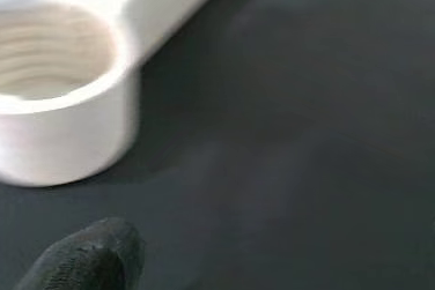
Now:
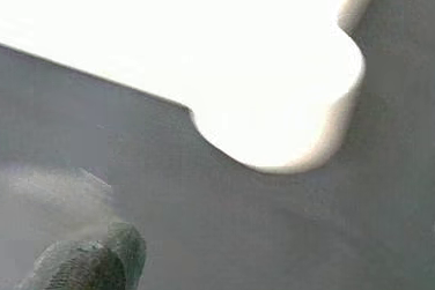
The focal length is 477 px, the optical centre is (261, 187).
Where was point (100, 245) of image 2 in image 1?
on the gripper
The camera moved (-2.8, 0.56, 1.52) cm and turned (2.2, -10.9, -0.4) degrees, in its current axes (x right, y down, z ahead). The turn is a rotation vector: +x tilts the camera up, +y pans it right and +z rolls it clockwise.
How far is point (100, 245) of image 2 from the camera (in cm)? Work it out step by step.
In image 1: it moves with the camera, so can't triangulate
Depth ≈ 8.1 cm
